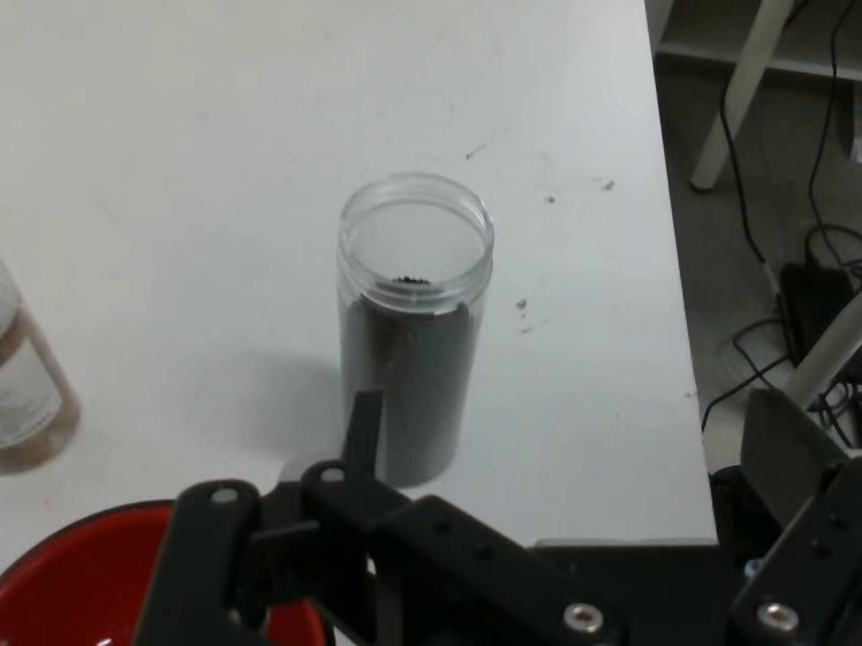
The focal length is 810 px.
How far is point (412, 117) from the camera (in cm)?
62.3
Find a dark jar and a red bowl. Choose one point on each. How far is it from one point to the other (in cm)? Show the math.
Dark jar: at (411, 331), depth ≈ 32.7 cm
Red bowl: at (68, 587), depth ≈ 36.0 cm
Difference in the image plane ≈ 18.8 cm
Depth difference = 36.0 - 32.7 = 3.3 cm
Distance = √(difference in the image plane² + depth difference²) = √(18.8² + 3.3²) = 19.1 cm
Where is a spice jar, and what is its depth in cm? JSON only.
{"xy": [20, 395], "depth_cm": 39.3}
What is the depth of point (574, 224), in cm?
56.9
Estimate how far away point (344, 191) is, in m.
0.571
